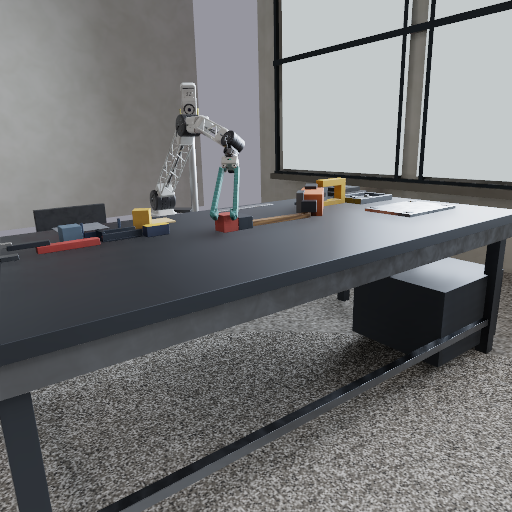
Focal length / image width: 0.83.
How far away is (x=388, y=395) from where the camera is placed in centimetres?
215.9

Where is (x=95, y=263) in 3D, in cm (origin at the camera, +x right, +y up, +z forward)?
(-56.8, -2.7, 151.6)

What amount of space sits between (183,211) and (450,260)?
190.5 cm

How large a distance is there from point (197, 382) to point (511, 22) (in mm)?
3832

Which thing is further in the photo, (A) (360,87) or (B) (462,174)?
(A) (360,87)

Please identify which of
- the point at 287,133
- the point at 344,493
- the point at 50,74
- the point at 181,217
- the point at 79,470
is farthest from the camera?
the point at 50,74

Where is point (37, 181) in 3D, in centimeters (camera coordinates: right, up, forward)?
(-347.0, 118.3, 680.1)

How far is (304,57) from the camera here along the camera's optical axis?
554.1cm

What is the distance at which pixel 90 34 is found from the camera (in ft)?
22.448

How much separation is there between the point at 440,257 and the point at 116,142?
21.842 feet

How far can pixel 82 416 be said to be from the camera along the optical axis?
6.733 ft

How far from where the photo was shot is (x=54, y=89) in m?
6.692

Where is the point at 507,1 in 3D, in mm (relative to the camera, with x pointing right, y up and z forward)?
(2108, 2133, 3589)

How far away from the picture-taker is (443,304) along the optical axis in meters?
2.216

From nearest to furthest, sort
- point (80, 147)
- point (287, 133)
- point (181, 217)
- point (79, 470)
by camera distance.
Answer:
1. point (79, 470)
2. point (181, 217)
3. point (287, 133)
4. point (80, 147)

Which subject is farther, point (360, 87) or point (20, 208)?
point (20, 208)

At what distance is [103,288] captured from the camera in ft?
4.105

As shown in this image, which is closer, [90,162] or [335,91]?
[335,91]

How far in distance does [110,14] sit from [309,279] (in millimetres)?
7280

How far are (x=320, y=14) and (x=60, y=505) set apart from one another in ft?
18.090

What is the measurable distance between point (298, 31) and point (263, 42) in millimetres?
820

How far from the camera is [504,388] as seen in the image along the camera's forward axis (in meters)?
2.195

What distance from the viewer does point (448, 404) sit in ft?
6.809
